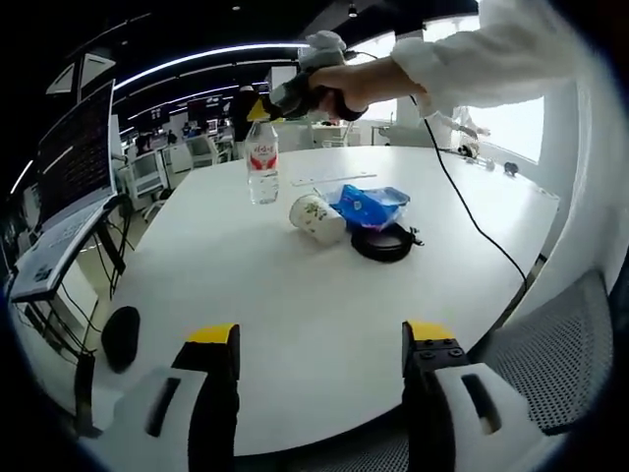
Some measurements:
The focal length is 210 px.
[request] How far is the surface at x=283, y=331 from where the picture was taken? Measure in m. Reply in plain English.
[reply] About 0.211 metres.
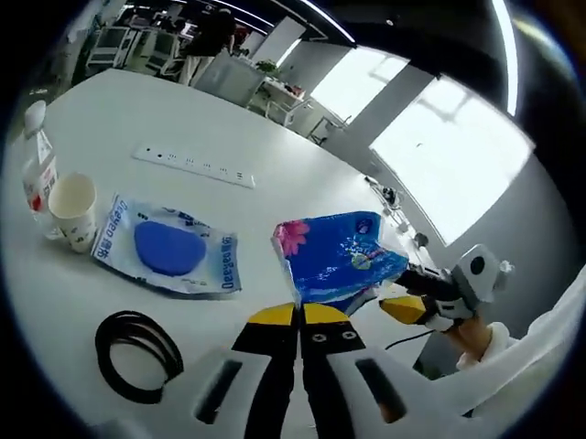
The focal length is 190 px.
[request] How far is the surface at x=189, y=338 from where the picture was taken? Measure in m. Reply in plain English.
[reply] About 0.168 metres.
